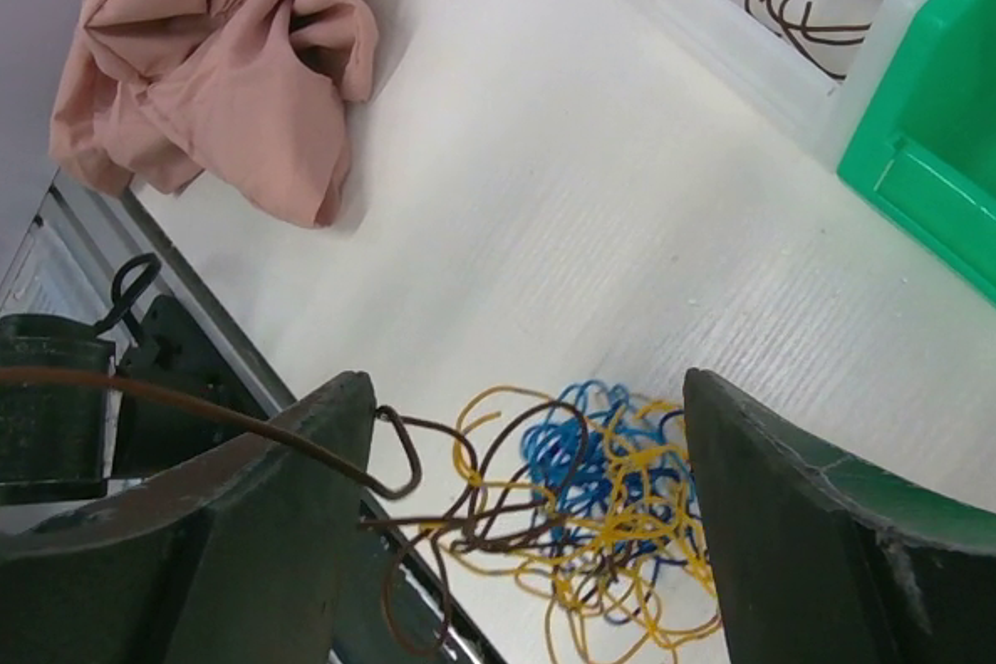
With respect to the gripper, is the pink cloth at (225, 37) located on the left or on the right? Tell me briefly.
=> I'm going with left.
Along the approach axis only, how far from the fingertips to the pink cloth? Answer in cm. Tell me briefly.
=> 29.6 centimetres from the fingertips.
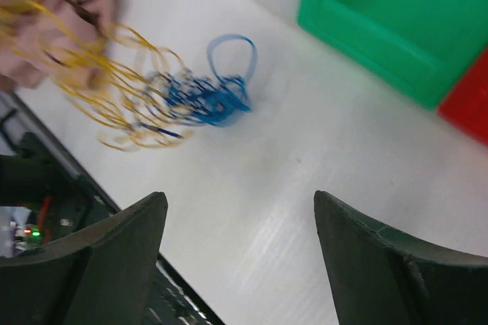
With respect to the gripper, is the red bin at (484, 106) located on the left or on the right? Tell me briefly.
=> I'm going with right.
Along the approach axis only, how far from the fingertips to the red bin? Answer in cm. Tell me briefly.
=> 4.2 centimetres from the fingertips.
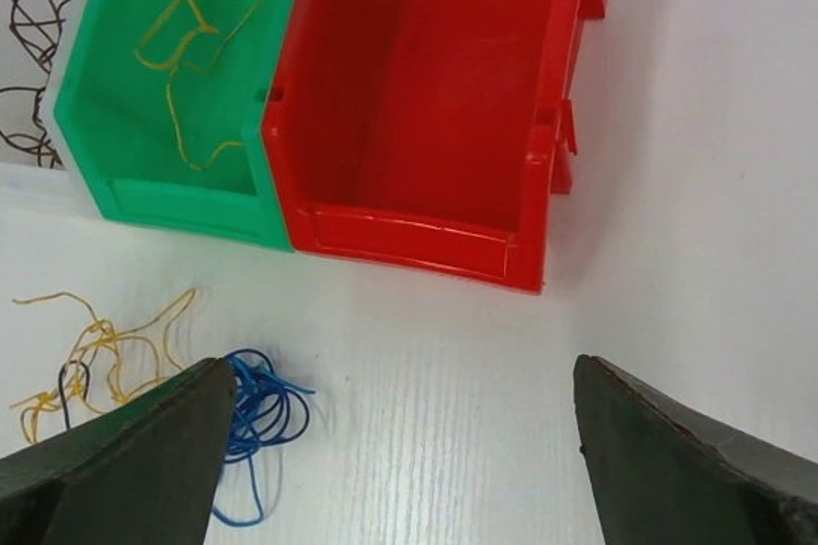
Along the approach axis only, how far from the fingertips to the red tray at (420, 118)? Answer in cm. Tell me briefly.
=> 20.0 centimetres from the fingertips.
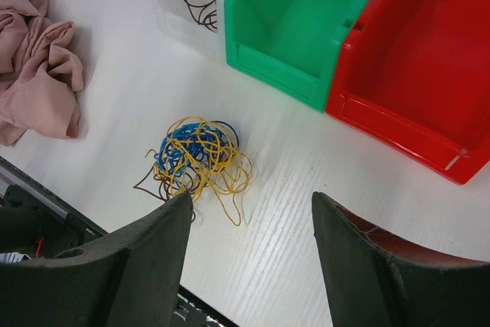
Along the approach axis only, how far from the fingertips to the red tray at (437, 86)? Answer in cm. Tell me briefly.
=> 12.9 centimetres from the fingertips.
